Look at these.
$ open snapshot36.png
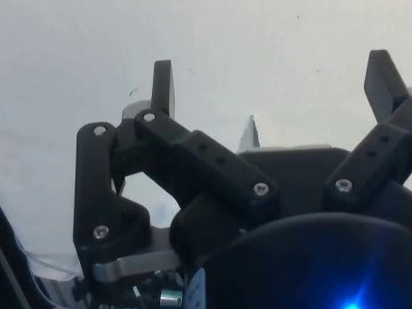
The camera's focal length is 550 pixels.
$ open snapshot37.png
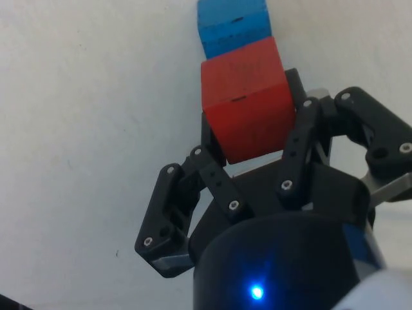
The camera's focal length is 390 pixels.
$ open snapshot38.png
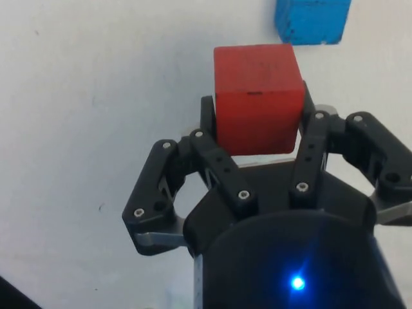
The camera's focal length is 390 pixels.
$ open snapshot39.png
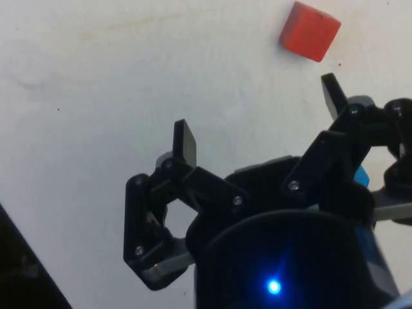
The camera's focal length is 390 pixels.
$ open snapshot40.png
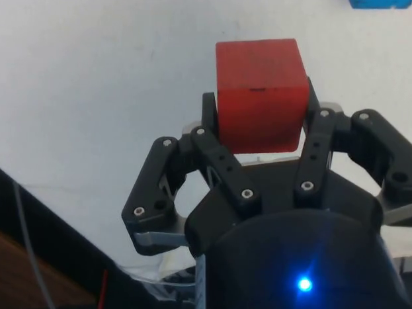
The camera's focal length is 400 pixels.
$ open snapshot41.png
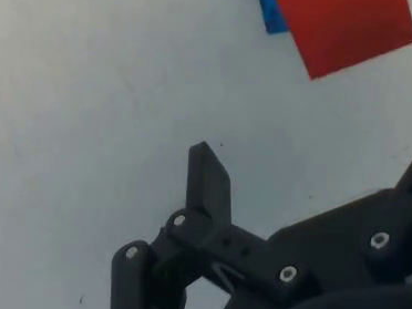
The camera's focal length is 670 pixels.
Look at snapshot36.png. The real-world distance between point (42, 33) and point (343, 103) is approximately 37.4 centimeters.
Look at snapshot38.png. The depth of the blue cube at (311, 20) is 32.3 centimeters.
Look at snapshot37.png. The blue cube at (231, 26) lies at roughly 27.2 centimeters from the camera.
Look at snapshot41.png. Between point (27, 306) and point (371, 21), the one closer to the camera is point (371, 21).
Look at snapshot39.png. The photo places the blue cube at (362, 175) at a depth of 55.1 centimeters.
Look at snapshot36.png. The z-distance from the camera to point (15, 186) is 79.2 centimeters.
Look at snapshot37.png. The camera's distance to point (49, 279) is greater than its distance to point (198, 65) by 24.5 centimeters.
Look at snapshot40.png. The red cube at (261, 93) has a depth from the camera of 18.5 centimeters.
